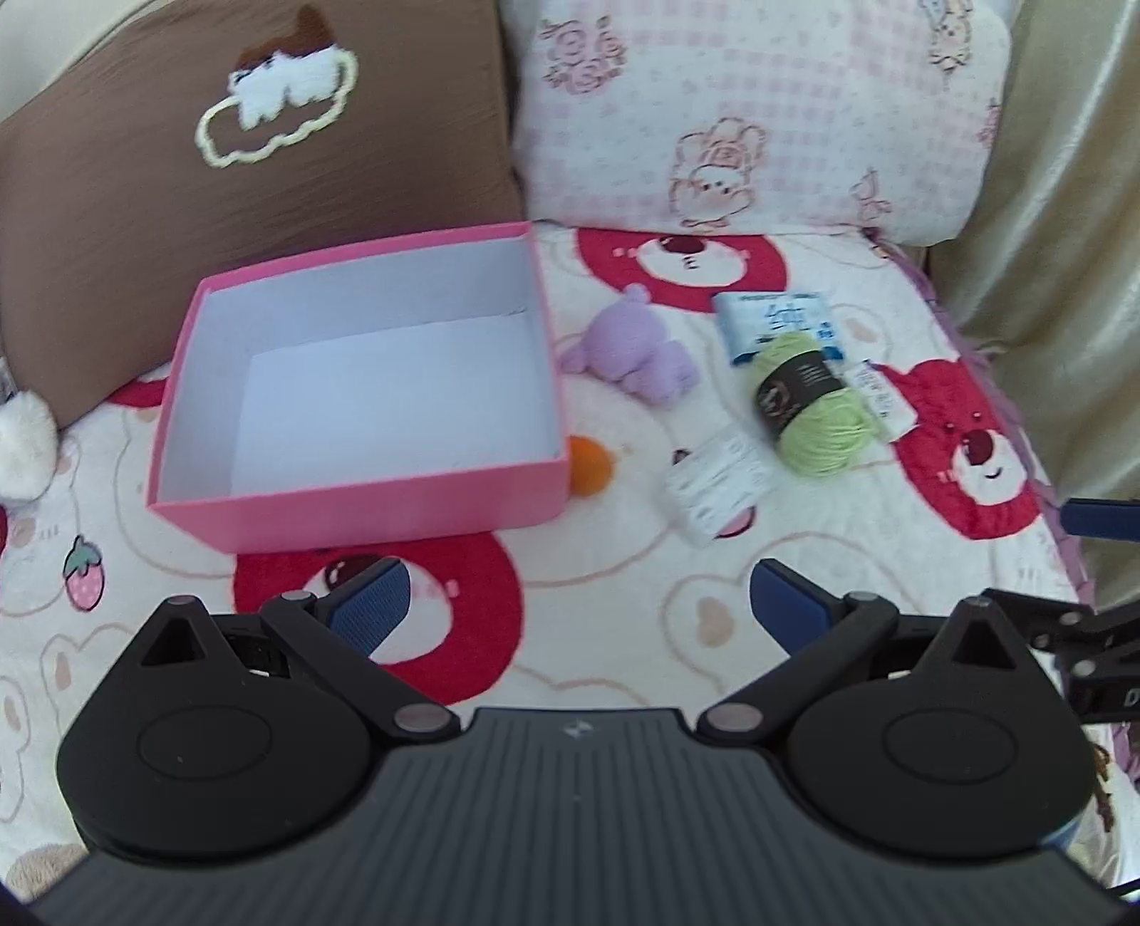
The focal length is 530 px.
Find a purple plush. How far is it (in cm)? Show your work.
Position in the image: (642, 353)
Edge pixels: (593, 319), (670, 406)
Span in pixels = sqrt((670 - 593)**2 + (406 - 319)**2) = 116 px
True span ~ 9.6 cm
Distance = focal length * true span / span in pixels = 530 * 9.6 / 116 = 43.9 cm
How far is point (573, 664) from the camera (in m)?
0.337
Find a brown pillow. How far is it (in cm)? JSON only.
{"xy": [236, 179], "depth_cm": 34.1}
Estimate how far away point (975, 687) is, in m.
0.054
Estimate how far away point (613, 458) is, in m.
0.397
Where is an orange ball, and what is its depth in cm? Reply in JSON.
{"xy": [590, 465], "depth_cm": 38.5}
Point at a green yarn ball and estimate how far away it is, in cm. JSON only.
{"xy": [820, 408], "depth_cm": 36.5}
